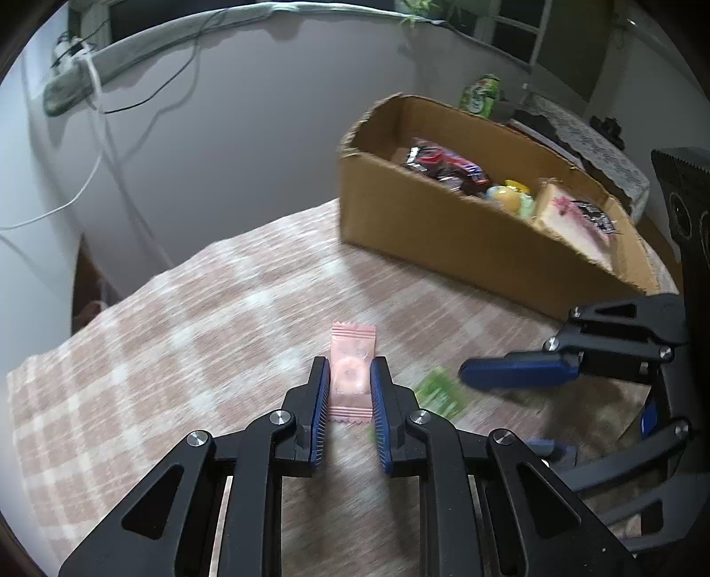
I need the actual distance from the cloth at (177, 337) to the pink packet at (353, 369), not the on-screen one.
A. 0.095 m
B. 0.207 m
A.
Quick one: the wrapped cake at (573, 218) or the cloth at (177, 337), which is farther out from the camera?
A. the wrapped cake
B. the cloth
A.
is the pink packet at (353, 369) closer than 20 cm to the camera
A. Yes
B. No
A.
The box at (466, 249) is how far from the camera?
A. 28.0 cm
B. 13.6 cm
B.
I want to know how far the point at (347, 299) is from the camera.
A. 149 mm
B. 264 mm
A.
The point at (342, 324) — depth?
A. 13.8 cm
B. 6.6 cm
A.
